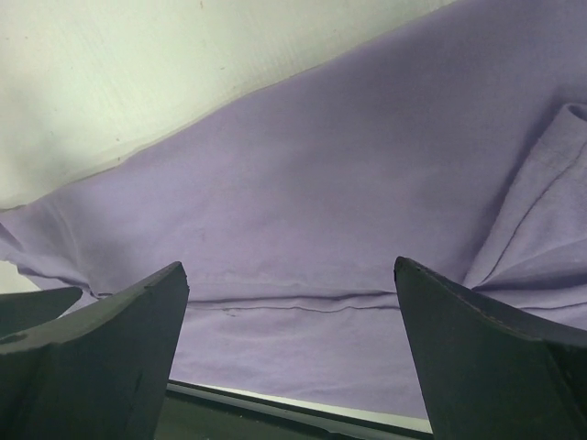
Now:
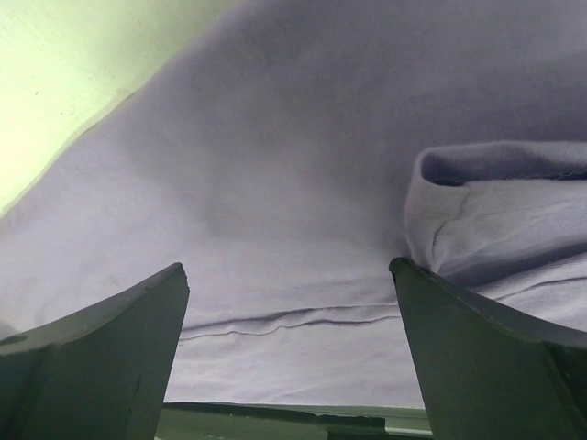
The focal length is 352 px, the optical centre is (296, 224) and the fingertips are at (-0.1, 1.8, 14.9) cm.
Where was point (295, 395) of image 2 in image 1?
[326, 392]
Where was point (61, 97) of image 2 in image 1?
[241, 74]
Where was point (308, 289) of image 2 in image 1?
[388, 270]
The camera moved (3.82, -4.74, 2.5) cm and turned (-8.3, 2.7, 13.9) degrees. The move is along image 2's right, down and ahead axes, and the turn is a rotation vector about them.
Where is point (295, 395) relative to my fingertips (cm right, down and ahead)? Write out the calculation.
Same point in image 1: (326, 392)
Lens distortion: small
Without the rotation = (326, 392) rotated by (8.3, -2.7, -13.9) degrees = (340, 324)
Disparity in y = 324 − 395 = -71 px
Pixels from centre = 324 − 224 = 100 px
Depth = (focal length × move down − pixels from centre × move ahead) ÷ disparity = (352 × (-4.74) − 100 × 2.5) ÷ (-71) = (-1668.48 − 250) ÷ (-71) = -1918.48 ÷ (-71) = 27.0 cm
Right of the camera = (x − centre x) × depth ÷ focal length = (295 − 296) × 27.0 ÷ 352 = -0.1 cm
Down from the camera = (y − centre y) × depth ÷ focal length = (395 − 224) × 27.0 ÷ 352 = 13.1 cm
Offset = (right, down, depth) − fingertips = (-0.1, 13.1, 27.0) − (-0.1, 1.8, 14.9) = (0.0, 11.3, 12.1) cm
Between the fingers? no
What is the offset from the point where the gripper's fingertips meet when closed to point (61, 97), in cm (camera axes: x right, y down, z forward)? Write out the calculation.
Same point in image 1: (241, 74)
Lens distortion: small
Without the rotation = (241, 74) rotated by (8.3, -2.7, -13.9) degrees = (175, 30)
Disparity in x = 175 − 61 = 114 px
Pixels from centre = 175 − 296 = -121 px
Depth = (focal length × move right − pixels from centre × move ahead) ÷ disparity = (352 × 3.82 − (-121) × 2.5) ÷ 114 = (1344.64 − (-302.5)) ÷ 114 = 1647.14 ÷ 114 = 14.4 cm
Right of the camera ≈ -9.8 cm
Down from the camera ≈ -5.3 cm
Offset = (right, down, depth) − fingertips = (-9.8, -5.3, 14.4) − (-0.1, 1.8, 14.9) = (-9.7, -7.1, -0.5) cm
Between the fingers? no
